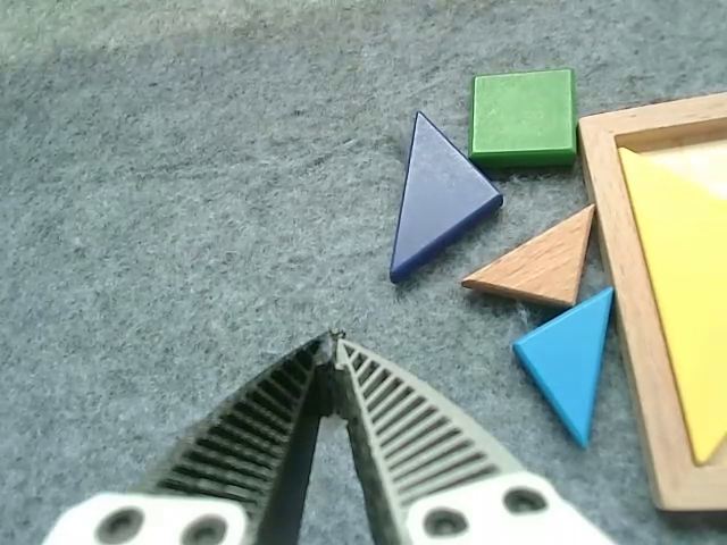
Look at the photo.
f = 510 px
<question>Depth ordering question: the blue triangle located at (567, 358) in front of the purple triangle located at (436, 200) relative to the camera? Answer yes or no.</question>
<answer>yes</answer>
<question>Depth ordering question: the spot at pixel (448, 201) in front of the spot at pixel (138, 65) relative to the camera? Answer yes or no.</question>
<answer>yes</answer>
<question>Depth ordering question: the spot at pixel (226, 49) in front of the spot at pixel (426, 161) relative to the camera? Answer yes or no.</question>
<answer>no</answer>
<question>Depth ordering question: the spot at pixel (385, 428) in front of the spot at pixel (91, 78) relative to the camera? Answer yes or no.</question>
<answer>yes</answer>
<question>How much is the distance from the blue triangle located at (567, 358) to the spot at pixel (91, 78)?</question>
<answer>0.248m</answer>
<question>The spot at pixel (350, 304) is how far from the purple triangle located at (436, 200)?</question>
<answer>0.046m</answer>
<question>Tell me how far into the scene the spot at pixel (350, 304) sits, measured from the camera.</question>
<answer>0.178m</answer>
